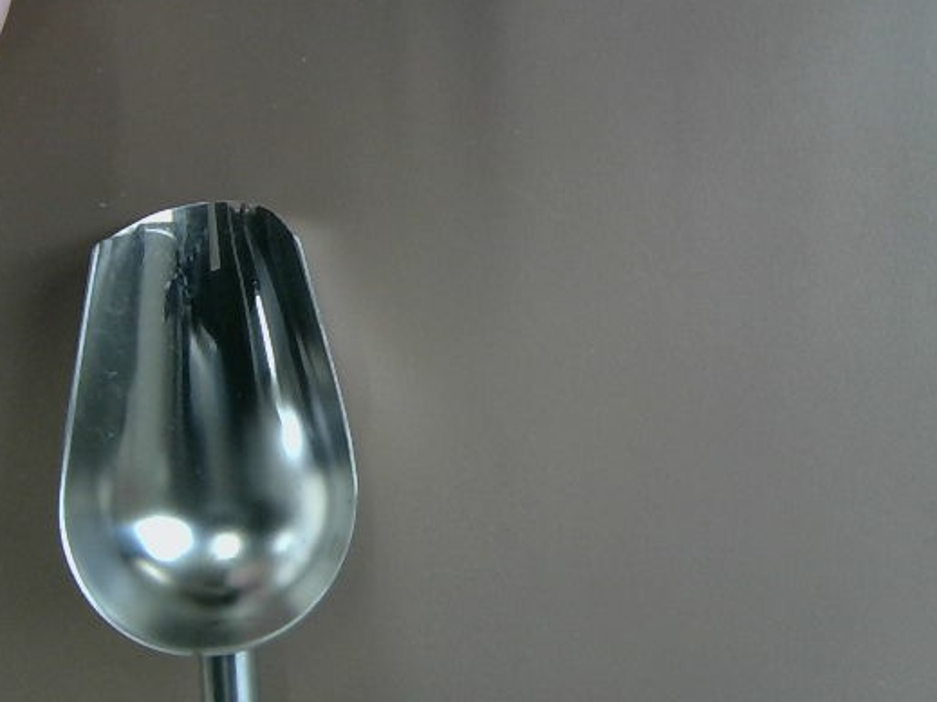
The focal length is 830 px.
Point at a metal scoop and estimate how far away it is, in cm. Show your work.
Location: (208, 498)
Edge pixels: (194, 652), (233, 204)
Size in pixels = √((233 − 194)² + (652 − 204)²) = 450 px
Real size ≈ 14.9 cm
Depth = focal length × real size ÷ size in pixels = 830 × 14.9 ÷ 450 = 27.5 cm
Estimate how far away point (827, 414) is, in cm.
31.3
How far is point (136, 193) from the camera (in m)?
0.298
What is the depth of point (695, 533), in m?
0.318
